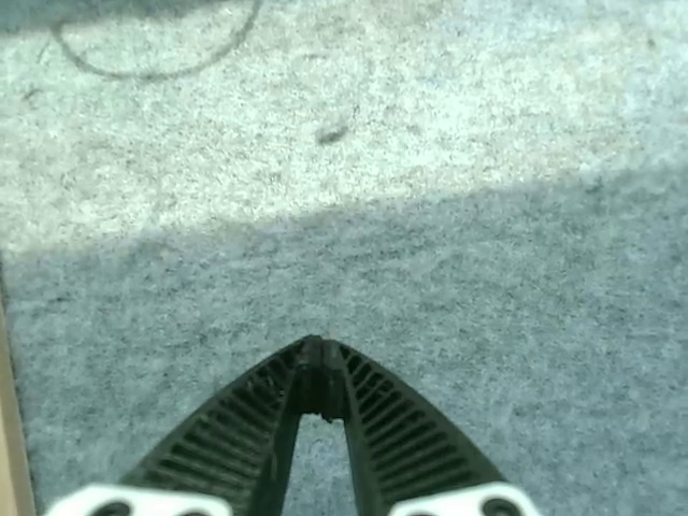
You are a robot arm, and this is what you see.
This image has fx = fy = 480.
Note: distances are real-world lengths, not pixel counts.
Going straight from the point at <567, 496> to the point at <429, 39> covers 17.9 cm.
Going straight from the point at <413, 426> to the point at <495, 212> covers 11.0 cm.
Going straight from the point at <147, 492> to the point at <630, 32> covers 23.8 cm.
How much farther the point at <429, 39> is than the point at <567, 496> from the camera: 4.7 cm.
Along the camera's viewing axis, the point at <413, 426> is 9.3 cm out.
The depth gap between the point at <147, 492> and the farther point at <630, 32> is 13.0 cm.
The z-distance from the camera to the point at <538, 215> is 18.3 cm.
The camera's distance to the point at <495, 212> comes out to 18.3 cm.
